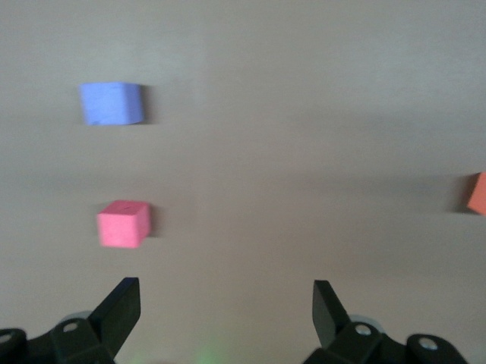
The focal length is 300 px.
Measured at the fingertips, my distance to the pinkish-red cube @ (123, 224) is 365 millimeters.
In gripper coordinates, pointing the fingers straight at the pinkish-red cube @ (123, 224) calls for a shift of 189 millimeters left and 30 millimeters down.
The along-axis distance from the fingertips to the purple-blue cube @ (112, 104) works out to 267 millimeters.
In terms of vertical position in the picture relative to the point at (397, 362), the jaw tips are further up.
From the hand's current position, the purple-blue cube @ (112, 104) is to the left.
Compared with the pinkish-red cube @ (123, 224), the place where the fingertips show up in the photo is lower.
